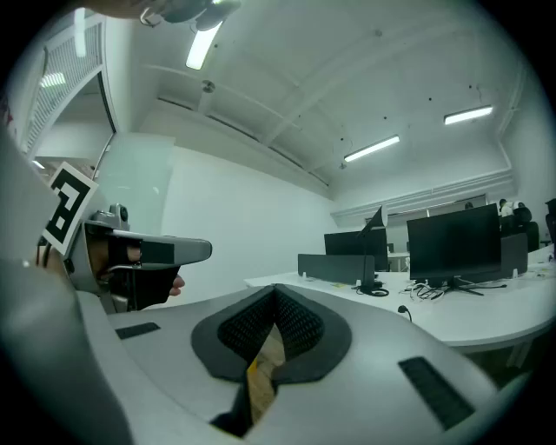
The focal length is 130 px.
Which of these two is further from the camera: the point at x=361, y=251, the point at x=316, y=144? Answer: The point at x=316, y=144.
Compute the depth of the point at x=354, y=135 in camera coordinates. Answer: 2.47 metres.
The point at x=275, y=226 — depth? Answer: 2.48 metres.
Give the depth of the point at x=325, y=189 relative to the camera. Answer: 4.33 metres.
